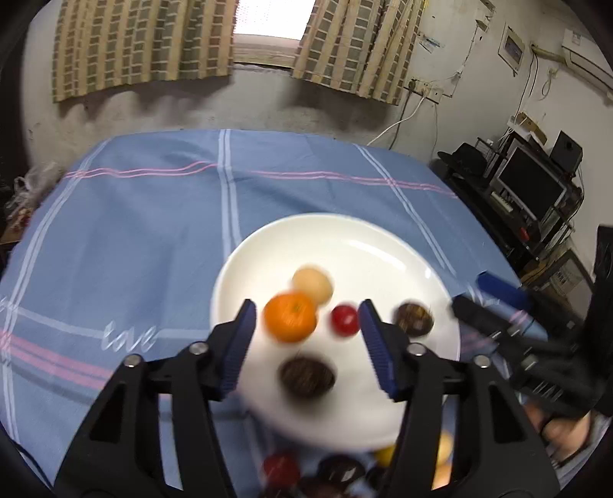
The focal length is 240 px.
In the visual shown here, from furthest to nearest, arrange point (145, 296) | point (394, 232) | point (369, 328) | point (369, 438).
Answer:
point (394, 232)
point (145, 296)
point (369, 438)
point (369, 328)

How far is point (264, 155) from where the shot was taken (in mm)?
418

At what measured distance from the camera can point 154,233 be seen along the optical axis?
243 mm

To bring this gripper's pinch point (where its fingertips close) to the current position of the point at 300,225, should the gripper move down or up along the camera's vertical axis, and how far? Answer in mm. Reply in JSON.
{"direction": "up", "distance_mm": 56}

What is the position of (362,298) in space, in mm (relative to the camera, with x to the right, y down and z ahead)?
(62, 60, 248)

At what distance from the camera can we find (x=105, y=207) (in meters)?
0.248

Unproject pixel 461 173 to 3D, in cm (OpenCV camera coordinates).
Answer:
(76.6, -34.0, 93.5)

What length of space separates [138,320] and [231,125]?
36.03 inches

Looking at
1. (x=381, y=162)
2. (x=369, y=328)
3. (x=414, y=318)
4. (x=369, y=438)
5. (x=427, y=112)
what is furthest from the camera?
(x=427, y=112)

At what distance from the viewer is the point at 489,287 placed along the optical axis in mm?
159

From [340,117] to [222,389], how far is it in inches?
42.88

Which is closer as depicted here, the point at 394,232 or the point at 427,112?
the point at 394,232

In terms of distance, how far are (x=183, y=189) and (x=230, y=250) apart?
0.146 meters

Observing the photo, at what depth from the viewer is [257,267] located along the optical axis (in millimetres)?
234

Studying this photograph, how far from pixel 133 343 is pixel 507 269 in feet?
1.964

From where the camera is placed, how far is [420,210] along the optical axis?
39.1cm

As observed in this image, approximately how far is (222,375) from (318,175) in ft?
1.219

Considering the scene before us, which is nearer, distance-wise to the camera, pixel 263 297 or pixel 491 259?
pixel 263 297

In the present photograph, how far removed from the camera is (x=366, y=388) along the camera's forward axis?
0.179 metres

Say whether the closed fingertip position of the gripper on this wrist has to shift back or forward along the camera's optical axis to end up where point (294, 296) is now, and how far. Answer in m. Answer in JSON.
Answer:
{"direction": "forward", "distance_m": 0.058}

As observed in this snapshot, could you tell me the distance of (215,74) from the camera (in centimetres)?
64.8

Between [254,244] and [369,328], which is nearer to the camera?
[369,328]

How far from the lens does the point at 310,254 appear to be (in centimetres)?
26.8

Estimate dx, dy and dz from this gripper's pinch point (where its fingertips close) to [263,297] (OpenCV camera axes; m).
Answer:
(-0.040, 0.017, 0.089)

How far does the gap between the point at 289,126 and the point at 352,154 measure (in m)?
0.576

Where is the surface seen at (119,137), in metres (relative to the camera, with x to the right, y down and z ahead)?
(-0.435, -0.246, 0.378)

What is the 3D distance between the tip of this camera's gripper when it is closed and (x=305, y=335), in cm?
6.8
